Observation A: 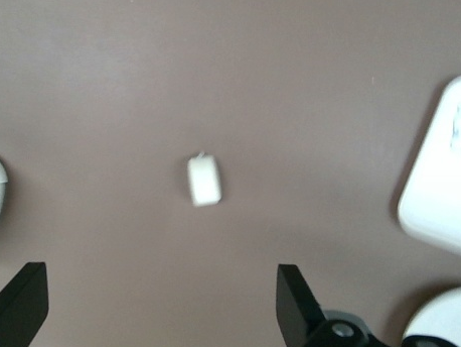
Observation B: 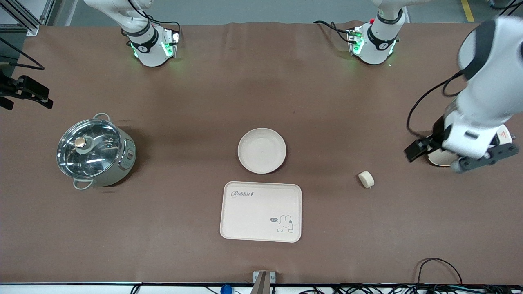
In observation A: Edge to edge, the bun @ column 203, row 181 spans four centimetres.
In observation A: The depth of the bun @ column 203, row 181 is fifty-one centimetres.
